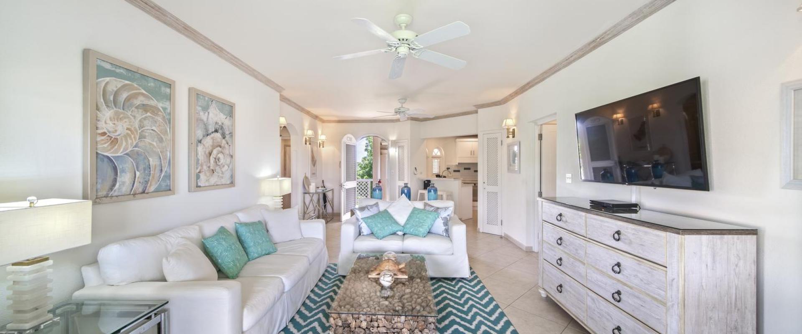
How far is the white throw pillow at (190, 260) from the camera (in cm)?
179.0
